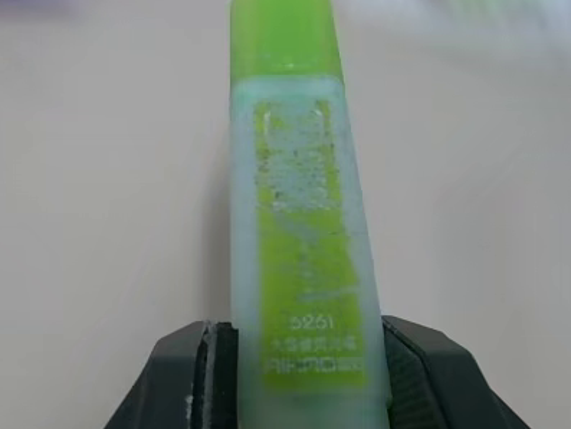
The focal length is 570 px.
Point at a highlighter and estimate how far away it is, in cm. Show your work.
Location: (302, 226)
Opposite edges: (230, 222), (365, 213)
Apparent size = √((365 − 230)² + (222 − 213)²) = 135 px
Physical size ≈ 2.4 cm
Depth = focal length × physical size / apparent size = 570 × 2.4 / 135 = 10.1 cm
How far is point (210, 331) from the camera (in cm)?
8.7
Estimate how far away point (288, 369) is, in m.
0.085
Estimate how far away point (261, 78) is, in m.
0.116
